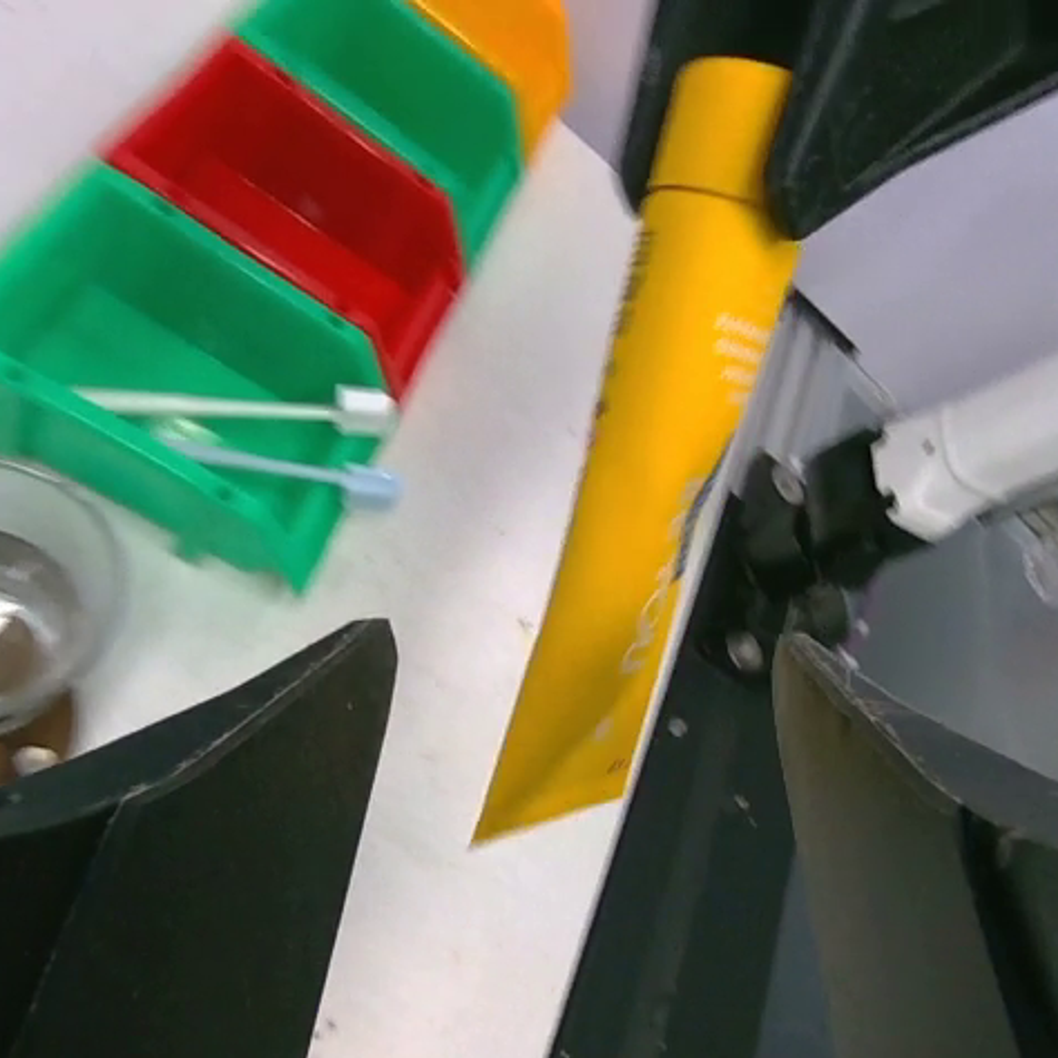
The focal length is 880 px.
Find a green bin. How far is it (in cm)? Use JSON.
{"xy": [114, 291], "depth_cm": 44.6}
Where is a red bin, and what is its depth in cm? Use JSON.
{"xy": [239, 146], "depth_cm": 49.9}
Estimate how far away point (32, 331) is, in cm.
40.8
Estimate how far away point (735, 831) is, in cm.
57.0
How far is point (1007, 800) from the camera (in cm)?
7.8
